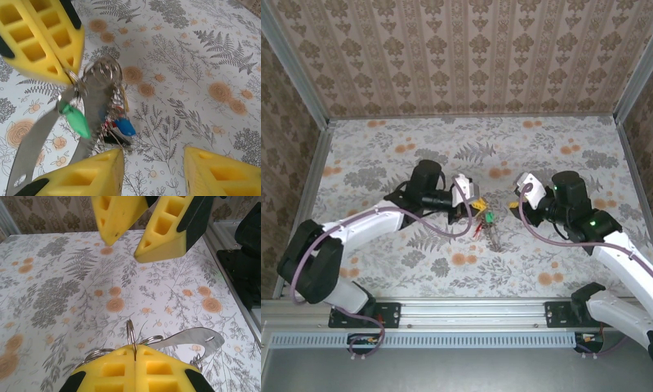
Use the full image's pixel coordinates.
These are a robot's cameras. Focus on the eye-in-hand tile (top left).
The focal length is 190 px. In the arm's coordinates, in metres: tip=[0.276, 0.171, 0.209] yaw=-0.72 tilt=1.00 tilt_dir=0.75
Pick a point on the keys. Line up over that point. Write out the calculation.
Keys: at (77, 120)
Spot straight below the gripper: (132, 185)
Gap right in the picture ≈ -0.053 m
Gap up in the picture ≈ 0.036 m
Picture right, in the arm's axes = (cos(yaw), sin(yaw)) = (cos(-0.72), sin(-0.72)) = (0.752, -0.659)
Picture up, in the arm's axes = (-sin(yaw), cos(yaw)) = (0.659, 0.752)
Move = gap right × picture right + gap up × picture up = -0.053 × (0.752, -0.659) + 0.036 × (0.659, 0.752) = (-0.016, 0.062) m
Goal = tip + move = (0.276, 0.171) + (-0.016, 0.062) = (0.260, 0.233) m
Length of the move = √((-0.016)² + 0.062²) = 0.064 m
Lined up to begin with (within 0.02 m)? 0.064 ≥ 0.02, so no
